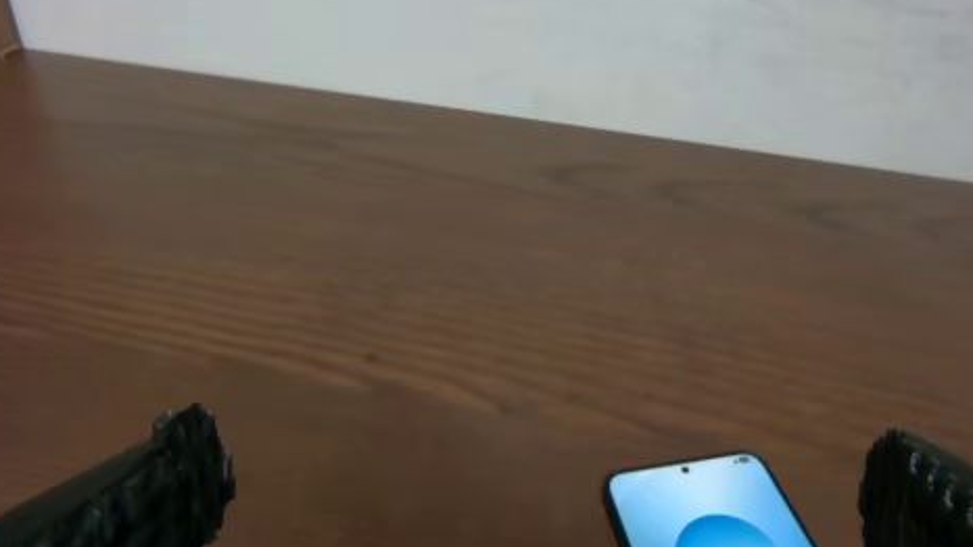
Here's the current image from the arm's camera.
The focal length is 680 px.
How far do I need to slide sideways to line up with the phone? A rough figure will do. Right: 7 cm
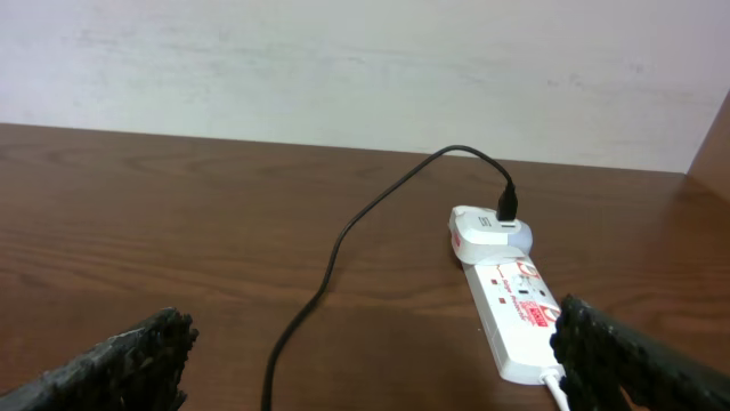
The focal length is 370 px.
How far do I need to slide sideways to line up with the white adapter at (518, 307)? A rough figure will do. Right: 12 cm
